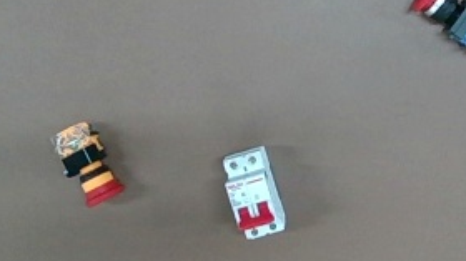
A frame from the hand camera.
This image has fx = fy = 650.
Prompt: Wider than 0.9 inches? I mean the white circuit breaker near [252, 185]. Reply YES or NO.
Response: YES

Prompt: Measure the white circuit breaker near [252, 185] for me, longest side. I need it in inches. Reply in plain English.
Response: The object referred to as the white circuit breaker near [252, 185] is roughly 3.0 inches long.

